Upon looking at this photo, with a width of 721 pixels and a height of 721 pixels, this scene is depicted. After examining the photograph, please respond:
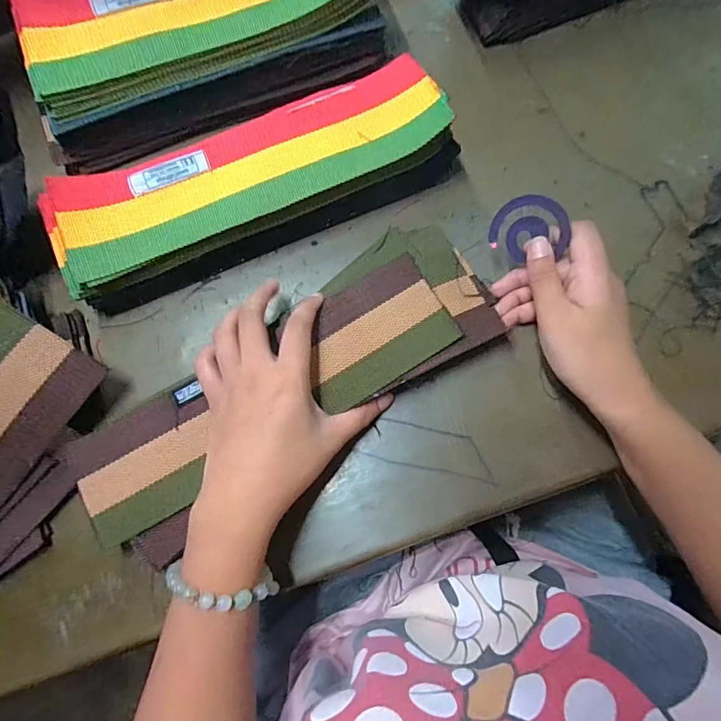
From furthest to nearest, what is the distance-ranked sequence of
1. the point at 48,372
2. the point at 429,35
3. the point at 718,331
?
the point at 429,35
the point at 718,331
the point at 48,372

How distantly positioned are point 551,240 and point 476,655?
0.264 meters

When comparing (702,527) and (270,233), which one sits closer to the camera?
(702,527)

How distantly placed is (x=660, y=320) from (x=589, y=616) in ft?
0.742

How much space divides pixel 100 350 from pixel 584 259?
14.10 inches

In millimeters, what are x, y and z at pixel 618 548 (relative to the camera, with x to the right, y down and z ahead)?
(247, 180, 427)

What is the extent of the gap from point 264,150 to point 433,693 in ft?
1.182

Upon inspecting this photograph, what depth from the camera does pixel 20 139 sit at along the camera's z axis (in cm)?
39.4

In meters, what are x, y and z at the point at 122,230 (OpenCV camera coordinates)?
(-0.175, -0.095, 0.326)

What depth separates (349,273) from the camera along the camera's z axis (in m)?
0.337

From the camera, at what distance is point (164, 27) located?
35.3 centimetres

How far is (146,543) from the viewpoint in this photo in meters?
0.296

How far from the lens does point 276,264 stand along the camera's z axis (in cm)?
36.2

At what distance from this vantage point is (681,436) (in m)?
0.266

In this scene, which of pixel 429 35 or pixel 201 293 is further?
pixel 429 35

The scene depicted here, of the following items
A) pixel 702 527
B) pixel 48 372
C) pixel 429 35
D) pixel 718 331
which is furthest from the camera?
pixel 429 35

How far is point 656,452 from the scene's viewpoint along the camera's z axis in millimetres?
268

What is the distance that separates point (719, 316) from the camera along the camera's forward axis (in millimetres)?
335

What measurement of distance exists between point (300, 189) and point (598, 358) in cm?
24.1

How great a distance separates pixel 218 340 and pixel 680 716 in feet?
0.928

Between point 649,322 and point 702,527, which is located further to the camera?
point 649,322

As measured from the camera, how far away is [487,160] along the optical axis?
14.85 inches

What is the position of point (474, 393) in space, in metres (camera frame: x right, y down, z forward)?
(0.084, 0.025, 0.330)
